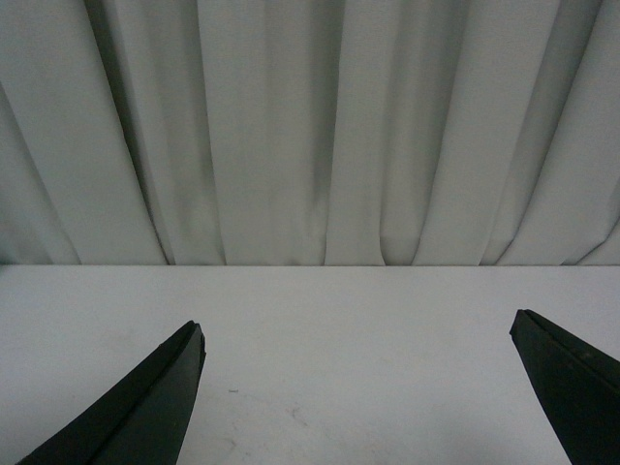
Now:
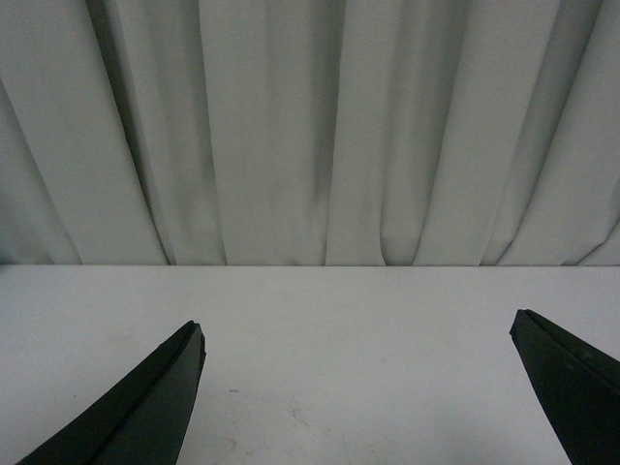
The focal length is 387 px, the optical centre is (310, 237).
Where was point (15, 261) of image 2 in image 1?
[15, 261]
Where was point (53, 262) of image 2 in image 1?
[52, 262]
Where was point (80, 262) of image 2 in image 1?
[79, 262]
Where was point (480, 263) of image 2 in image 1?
[480, 263]
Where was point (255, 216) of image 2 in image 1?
[254, 216]
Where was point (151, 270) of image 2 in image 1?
[151, 271]
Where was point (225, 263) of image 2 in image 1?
[224, 263]
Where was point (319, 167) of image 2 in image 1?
[318, 167]
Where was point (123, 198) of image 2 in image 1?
[122, 198]
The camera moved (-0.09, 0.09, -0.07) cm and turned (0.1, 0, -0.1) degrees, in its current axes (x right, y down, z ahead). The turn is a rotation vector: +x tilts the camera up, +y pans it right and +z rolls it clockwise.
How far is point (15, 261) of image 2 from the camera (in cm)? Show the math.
Same point in image 1: (15, 261)
Lens distortion: small
Without the rotation = (15, 261) rotated by (-0.1, 0, 0.1) degrees = (15, 261)
Shift in x = 15 - 15 = 0 px, too small to triangulate
Estimated depth: about 58.1 cm
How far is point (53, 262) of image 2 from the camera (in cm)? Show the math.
Same point in image 1: (52, 262)
Lens distortion: small
Without the rotation = (52, 262) rotated by (-0.1, 0, 0.1) degrees = (52, 262)
Shift in x = 52 - 53 = -1 px, too small to triangulate
Estimated depth: about 58.0 cm
